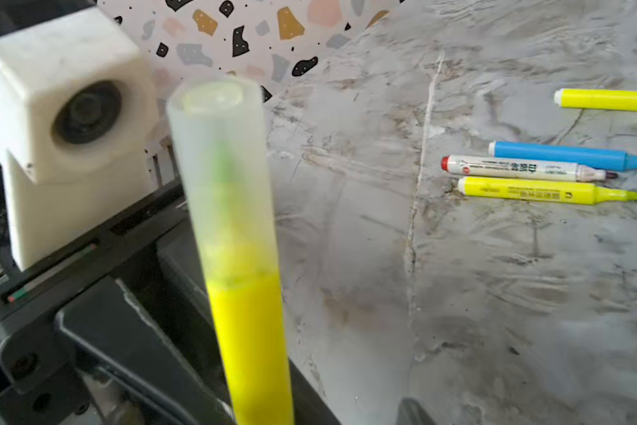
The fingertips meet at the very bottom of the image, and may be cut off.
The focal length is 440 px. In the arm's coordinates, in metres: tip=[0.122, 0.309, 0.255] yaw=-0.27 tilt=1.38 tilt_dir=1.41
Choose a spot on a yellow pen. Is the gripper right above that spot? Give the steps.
Yellow pen: at (573, 99)
Spot straight below the gripper: below the picture
Error right in the picture ≈ 0.199 m
Error up in the picture ≈ 0.299 m
Picture right, in the arm's axes = (cos(yaw), sin(yaw)) = (cos(-0.27), sin(-0.27)) = (0.964, -0.267)
Picture up, in the arm's axes = (-sin(yaw), cos(yaw)) = (0.267, 0.964)
Move = error right · picture right + error up · picture up = 0.199 · (0.964, -0.267) + 0.299 · (0.267, 0.964) = (0.272, 0.235) m
Target = tip + move = (0.122, 0.309) + (0.272, 0.235) = (0.394, 0.544) m
Length of the move = √(0.272² + 0.235²) = 0.359 m
Lined up (within 0.02 m)? 0.359 ≥ 0.02, so no
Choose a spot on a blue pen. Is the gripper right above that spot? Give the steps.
Blue pen: at (604, 158)
Spot straight below the gripper: below the picture
Error right in the picture ≈ 0.184 m
Error up in the picture ≈ 0.227 m
Picture right, in the arm's axes = (cos(yaw), sin(yaw)) = (cos(-0.27), sin(-0.27)) = (0.964, -0.267)
Picture up, in the arm's axes = (-sin(yaw), cos(yaw)) = (0.267, 0.964)
Move = error right · picture right + error up · picture up = 0.184 · (0.964, -0.267) + 0.227 · (0.267, 0.964) = (0.238, 0.170) m
Target = tip + move = (0.122, 0.309) + (0.238, 0.170) = (0.360, 0.479) m
Length of the move = √(0.238² + 0.170²) = 0.292 m
Lined up (within 0.02 m)? 0.292 ≥ 0.02, so no
